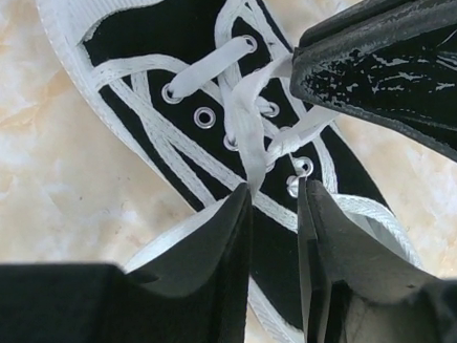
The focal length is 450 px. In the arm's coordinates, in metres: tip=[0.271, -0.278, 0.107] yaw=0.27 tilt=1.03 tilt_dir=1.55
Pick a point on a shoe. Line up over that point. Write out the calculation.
Shoe: at (169, 43)
Spot straight below the gripper: (201, 186)
Error right in the image ≈ -0.027 m
Error up in the image ≈ 0.058 m
Image right, in the arm's axes = (cos(yaw), sin(yaw)) = (cos(0.27), sin(0.27)) = (0.964, 0.267)
Image up, in the arm's axes = (-sin(yaw), cos(yaw)) = (-0.267, 0.964)
Move = error right × image right + error up × image up = -0.027 × (0.964, 0.267) + 0.058 × (-0.267, 0.964) = (-0.042, 0.049) m
Target = tip + move = (0.271, -0.278) + (-0.042, 0.049) = (0.229, -0.229) m
Distance to move = √((-0.042)² + 0.049²) = 0.065 m
Already lined up (within 0.02 m)? 0.065 ≥ 0.02, so no
